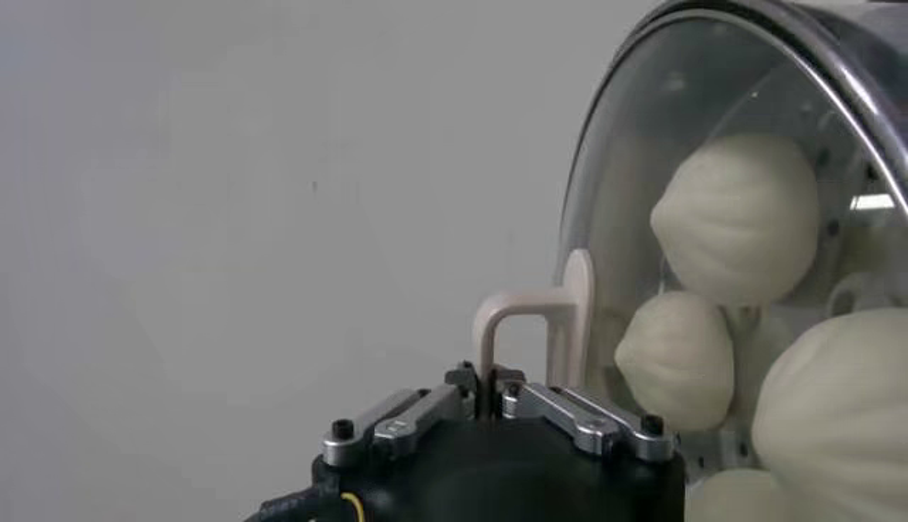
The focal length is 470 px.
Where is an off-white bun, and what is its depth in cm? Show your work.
Location: (735, 210)
Endpoints: (734, 136), (734, 304)
Span in pixels = 304 − 136 = 168 px
True span ≈ 7.3 cm
Distance from the camera = focal length × true span ÷ span in pixels = 470 × 7.3 ÷ 168 = 20.4 cm
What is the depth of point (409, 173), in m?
0.513
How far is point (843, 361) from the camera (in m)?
0.123
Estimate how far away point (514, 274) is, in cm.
51.7
